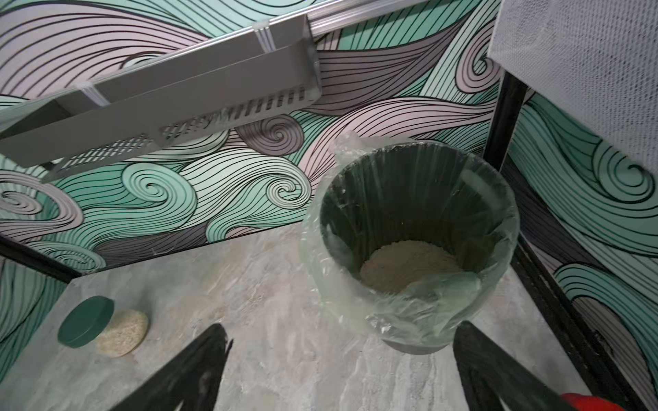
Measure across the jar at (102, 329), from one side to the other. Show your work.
Actual span ≈ 10.6 cm
Edges: (97, 351), (110, 299)
Span in pixels = √((110 − 97)² + (351 − 299)²) = 54 px
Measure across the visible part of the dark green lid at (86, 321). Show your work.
Actual span ≈ 6.4 cm
Edges: (74, 309), (99, 334)
Span in pixels = √((99 − 74)² + (334 − 309)²) = 35 px
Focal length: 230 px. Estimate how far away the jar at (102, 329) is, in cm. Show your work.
Depth = focal length × actual span ÷ span in pixels = 230 × 10.6 ÷ 54 = 45.1 cm
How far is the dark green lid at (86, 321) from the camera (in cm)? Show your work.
Depth = focal length × actual span ÷ span in pixels = 230 × 6.4 ÷ 35 = 42.1 cm
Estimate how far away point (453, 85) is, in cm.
42.7
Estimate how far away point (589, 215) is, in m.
0.327
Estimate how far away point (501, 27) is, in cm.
29.6
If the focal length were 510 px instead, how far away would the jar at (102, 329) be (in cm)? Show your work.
Depth = focal length × actual span ÷ span in pixels = 510 × 10.6 ÷ 54 = 100.1 cm
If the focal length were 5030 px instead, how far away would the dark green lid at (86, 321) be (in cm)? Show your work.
Depth = focal length × actual span ÷ span in pixels = 5030 × 6.4 ÷ 35 = 919.8 cm
